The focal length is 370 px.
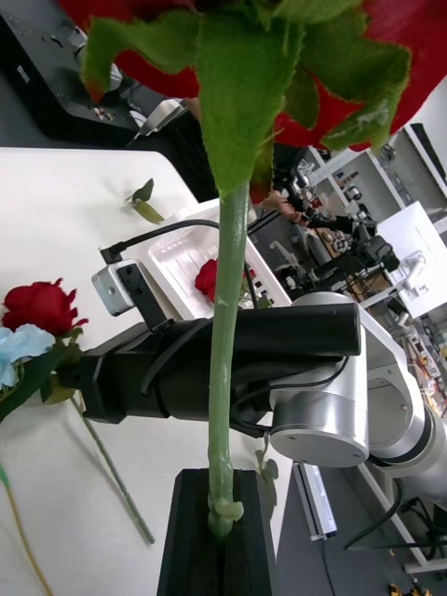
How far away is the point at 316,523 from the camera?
1.971m

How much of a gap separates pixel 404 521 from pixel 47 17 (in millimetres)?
4762

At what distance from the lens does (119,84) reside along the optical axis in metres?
2.118

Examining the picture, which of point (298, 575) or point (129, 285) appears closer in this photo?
point (129, 285)

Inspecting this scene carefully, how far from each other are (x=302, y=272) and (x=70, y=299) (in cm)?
98.3

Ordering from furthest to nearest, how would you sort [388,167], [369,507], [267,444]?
[388,167] > [369,507] > [267,444]

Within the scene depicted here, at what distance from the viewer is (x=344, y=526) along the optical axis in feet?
7.506

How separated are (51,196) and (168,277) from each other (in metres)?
0.216

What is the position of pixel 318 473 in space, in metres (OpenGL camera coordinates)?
(0.578, -1.051, -2.172)

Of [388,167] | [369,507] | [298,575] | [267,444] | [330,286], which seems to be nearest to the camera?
[267,444]

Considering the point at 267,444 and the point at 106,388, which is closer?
the point at 106,388

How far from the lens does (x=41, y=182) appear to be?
0.546m

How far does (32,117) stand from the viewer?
1816 mm

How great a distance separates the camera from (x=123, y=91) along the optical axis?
7.406ft

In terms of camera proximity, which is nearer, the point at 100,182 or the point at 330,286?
the point at 100,182

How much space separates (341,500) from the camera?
244.0 centimetres

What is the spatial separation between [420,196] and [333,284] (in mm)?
4543

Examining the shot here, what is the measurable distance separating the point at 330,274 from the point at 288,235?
3.491 m

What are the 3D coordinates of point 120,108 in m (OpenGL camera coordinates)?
(-0.629, 1.187, -2.262)

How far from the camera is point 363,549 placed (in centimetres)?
234.1

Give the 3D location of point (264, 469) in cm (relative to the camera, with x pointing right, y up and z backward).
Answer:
(7.3, -29.4, -62.3)

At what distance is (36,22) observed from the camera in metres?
2.356

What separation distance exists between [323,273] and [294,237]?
3510 mm
